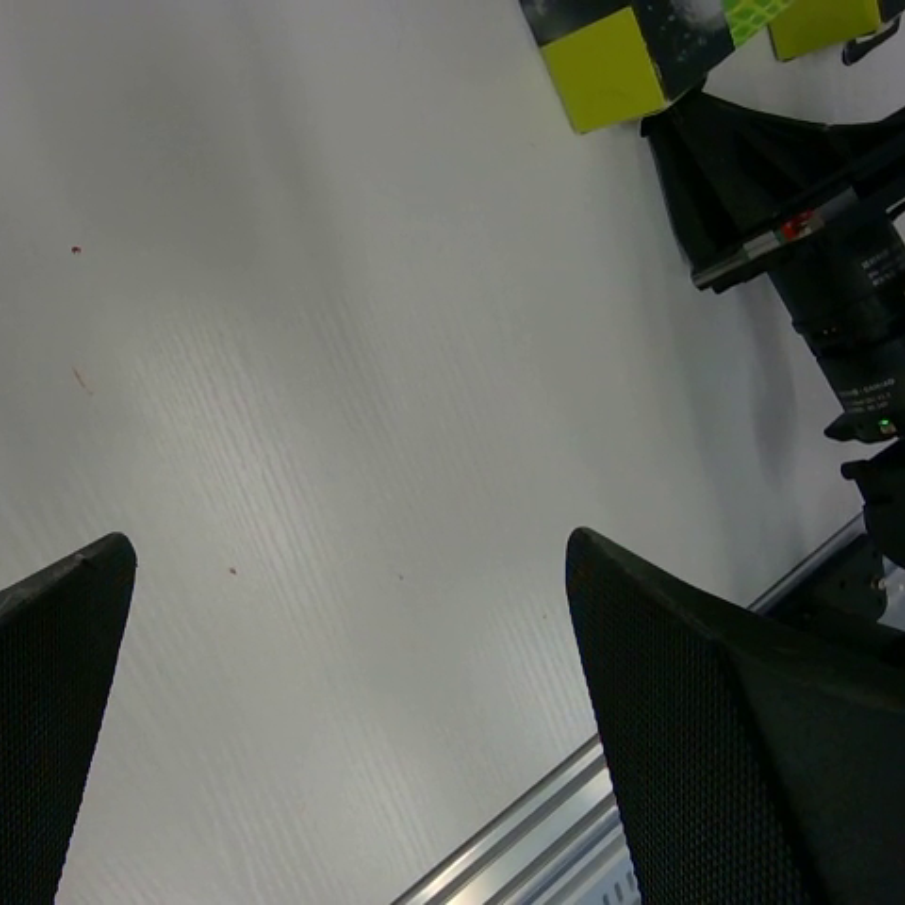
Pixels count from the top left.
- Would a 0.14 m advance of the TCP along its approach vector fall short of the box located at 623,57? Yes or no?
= Yes.
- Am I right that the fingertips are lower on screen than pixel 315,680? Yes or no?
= No.
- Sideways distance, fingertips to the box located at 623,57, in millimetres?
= 116 to the right
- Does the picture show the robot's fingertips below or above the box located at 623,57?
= Below.
